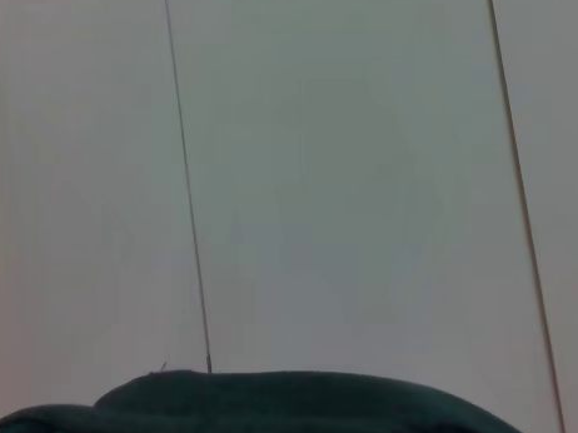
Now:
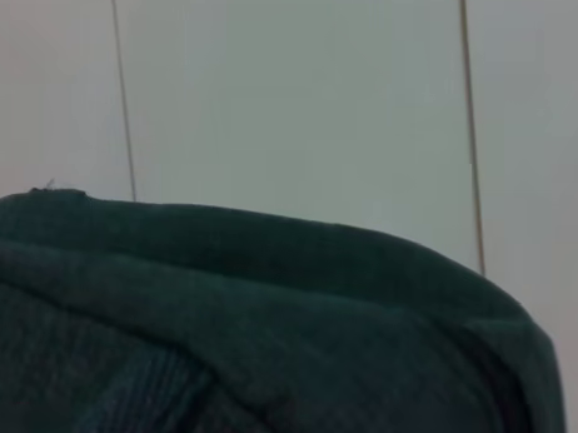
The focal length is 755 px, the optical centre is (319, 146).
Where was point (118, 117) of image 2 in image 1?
[193, 259]
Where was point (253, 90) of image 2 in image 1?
[323, 232]
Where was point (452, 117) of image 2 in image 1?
[516, 254]
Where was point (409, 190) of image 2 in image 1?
[480, 326]
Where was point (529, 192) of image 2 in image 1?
out of view
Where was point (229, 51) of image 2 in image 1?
[299, 196]
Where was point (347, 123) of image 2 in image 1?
[414, 261]
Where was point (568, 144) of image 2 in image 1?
out of view
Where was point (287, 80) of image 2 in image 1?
[355, 222]
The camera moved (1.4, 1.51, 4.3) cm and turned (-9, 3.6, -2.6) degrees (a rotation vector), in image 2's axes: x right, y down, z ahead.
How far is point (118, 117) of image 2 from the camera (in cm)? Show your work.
In image 1: (193, 259)
Lens distortion: small
Corrected for the turn = (193, 259) rotated by (9, -3.6, 2.6) degrees = (143, 133)
Disparity in x = 143 - 118 = 25 px
Pixels from centre = 143 - 319 = -176 px
Depth = (focal length · move right - pixels from centre · move ahead) / disparity = (755 · 1.4 - (-176) · 4.3) / 25 = (1057 - (-756.8)) / 25 = 1813.8 / 25 = 72.6 cm
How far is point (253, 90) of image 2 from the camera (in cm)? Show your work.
In image 1: (323, 232)
Lens distortion: small
Corrected for the turn = (323, 232) rotated by (9, -3.6, 2.6) degrees = (274, 112)
Disparity in y = 112 - 90 = 22 px
Pixels from centre = 112 - 146 = -34 px
Depth = (focal length · move down - pixels from centre · move ahead) / disparity = (755 · 1.51 - (-34) · 4.3) / 22 = (1140.05 - (-146.2)) / 22 = 1286.25 / 22 = 58.5 cm
